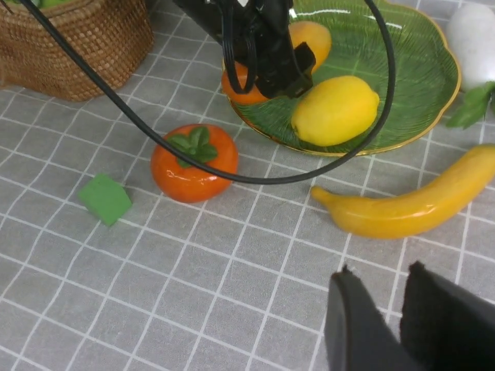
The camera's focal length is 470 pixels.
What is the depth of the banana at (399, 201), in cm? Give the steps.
Physical size: about 15.3 cm
Endpoints: (332, 218), (493, 178)
Apparent size = sqrt((493 - 332)^2 + (218 - 178)^2) = 166 px
Depth = focal length * physical size / apparent size = 470 * 15.3 / 166 = 43.3 cm
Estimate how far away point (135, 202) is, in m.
0.493
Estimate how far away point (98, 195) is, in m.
0.462
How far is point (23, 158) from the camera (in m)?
0.543
